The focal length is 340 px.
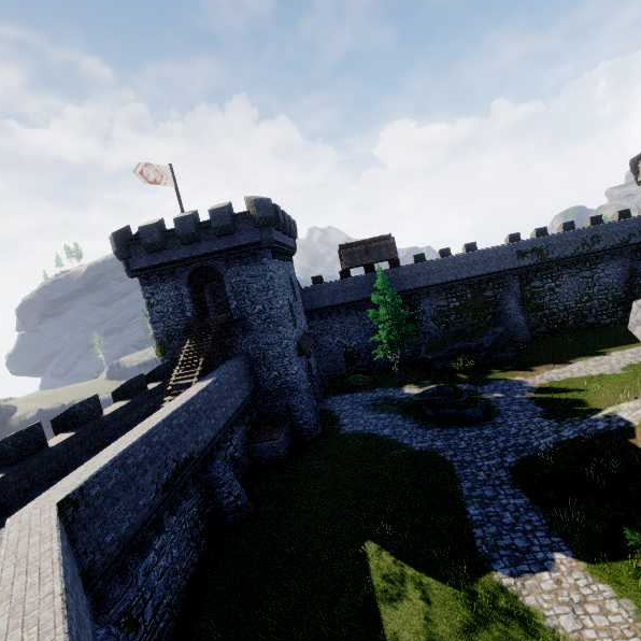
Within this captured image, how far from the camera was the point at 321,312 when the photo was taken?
38.3 metres

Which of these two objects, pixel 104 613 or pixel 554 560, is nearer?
pixel 104 613

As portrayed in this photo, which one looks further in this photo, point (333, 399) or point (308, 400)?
point (333, 399)

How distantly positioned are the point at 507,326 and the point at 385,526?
28.5 metres

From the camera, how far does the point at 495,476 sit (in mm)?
15856

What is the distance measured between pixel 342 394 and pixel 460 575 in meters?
20.6

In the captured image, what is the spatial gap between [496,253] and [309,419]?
26.2 meters

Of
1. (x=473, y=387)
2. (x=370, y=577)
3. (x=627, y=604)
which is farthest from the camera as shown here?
(x=473, y=387)

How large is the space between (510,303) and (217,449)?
105 feet

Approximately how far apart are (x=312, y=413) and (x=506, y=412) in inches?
502

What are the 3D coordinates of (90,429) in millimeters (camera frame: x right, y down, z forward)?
(-10019, 4761, 15290)

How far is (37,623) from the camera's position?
17.4 ft

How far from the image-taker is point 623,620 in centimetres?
924

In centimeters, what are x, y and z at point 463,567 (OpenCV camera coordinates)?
(486, 840, 1167)

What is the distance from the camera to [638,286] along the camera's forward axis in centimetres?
3451

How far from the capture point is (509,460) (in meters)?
16.5

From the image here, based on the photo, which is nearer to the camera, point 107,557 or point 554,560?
point 107,557

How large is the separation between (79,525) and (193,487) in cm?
679

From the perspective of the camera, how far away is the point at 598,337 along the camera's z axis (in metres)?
31.9

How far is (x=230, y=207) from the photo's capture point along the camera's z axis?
77.6ft

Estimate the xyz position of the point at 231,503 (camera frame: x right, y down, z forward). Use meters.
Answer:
(-4.35, 9.01, 17.08)

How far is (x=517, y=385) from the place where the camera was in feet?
83.3

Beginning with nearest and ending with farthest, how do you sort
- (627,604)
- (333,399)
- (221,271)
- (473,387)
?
(627,604)
(221,271)
(473,387)
(333,399)
